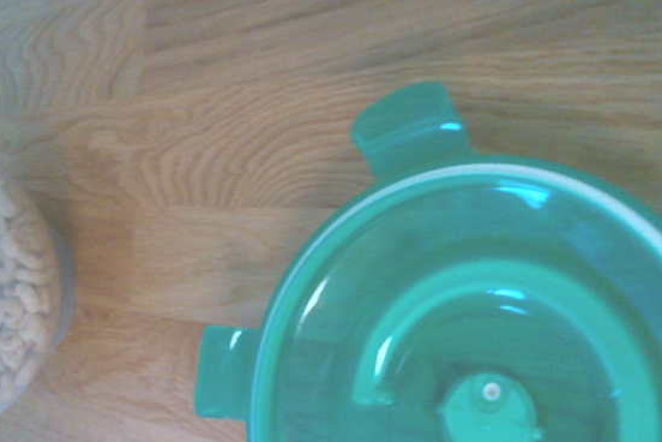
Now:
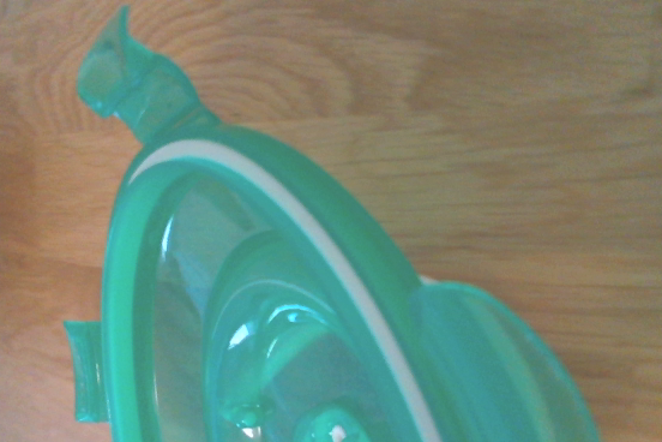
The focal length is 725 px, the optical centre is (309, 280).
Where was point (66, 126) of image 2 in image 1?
[173, 200]
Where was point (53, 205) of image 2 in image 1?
[150, 267]
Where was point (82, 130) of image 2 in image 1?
[191, 204]
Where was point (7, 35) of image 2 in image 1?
[111, 117]
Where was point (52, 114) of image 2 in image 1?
[158, 189]
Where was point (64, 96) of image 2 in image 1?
[173, 175]
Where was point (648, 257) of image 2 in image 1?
out of view
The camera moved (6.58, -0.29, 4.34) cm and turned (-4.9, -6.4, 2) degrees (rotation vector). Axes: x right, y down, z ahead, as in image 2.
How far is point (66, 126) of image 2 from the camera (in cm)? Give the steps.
In image 1: (173, 200)
Lens distortion: small
Without the rotation = (173, 200) rotated by (4.9, 6.4, -2) degrees = (251, 142)
Shift in x = 251 - 66 = 185 px
Pixels from centre = 251 - 309 = -58 px
Depth = (focal length × move right - pixels from centre × move ahead) / shift = (725 × 6.58 - (-58) × 4.34) / 185 = (4770.5 - (-251.72)) / 185 = 5022.22 / 185 = 27.1 cm
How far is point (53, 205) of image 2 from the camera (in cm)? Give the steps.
In image 1: (150, 267)
Lens distortion: small
Without the rotation = (150, 267) rotated by (4.9, 6.4, -2) degrees = (231, 210)
Shift in x = 231 - 53 = 178 px
Pixels from centre = 231 - 309 = -78 px
Depth = (focal length × move right - pixels from centre × move ahead) / shift = (725 × 6.58 - (-78) × 4.34) / 178 = (4770.5 - (-338.52)) / 178 = 5109.02 / 178 = 28.7 cm
